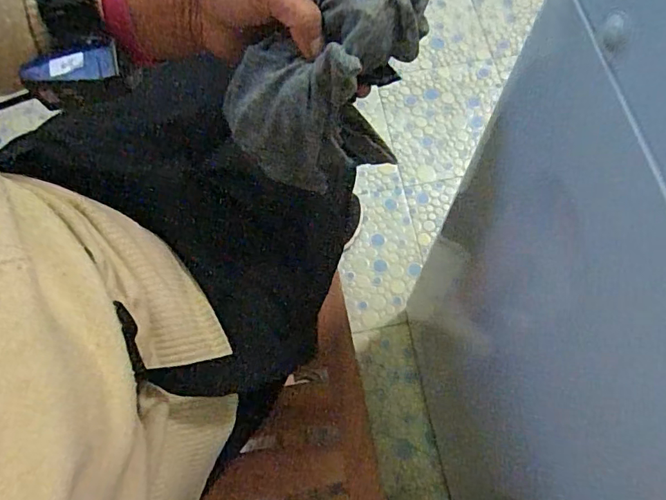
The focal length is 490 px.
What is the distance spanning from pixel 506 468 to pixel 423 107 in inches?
31.09

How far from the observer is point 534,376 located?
0.856 metres

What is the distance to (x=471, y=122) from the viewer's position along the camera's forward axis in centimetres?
114.9

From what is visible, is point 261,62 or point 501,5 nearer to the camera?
point 261,62

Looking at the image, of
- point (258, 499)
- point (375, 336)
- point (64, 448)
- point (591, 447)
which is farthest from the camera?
point (375, 336)

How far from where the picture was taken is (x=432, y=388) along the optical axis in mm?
940

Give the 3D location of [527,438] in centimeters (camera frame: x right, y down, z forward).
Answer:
(33.8, 32.6, 84.1)

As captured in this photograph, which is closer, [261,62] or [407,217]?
[261,62]

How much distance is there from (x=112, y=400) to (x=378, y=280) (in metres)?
0.812

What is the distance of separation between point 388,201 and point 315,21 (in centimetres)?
79.6

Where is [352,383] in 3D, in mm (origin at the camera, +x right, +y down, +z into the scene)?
(22, 144, 528)

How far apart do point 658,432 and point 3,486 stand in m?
0.830

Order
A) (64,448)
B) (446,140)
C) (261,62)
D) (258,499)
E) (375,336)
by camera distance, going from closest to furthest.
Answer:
1. (64,448)
2. (261,62)
3. (258,499)
4. (375,336)
5. (446,140)

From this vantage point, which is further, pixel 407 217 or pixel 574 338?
pixel 407 217

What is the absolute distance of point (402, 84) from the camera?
119.2cm

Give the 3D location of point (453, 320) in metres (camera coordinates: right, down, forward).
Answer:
(0.237, 0.137, 0.950)

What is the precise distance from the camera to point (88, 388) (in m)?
0.242

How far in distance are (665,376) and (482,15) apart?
955mm

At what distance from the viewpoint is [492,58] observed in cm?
117.6

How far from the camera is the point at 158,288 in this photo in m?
0.360

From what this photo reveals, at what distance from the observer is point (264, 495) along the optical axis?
19.88 inches

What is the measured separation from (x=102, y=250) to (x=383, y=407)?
0.752 meters

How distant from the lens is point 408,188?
1105mm
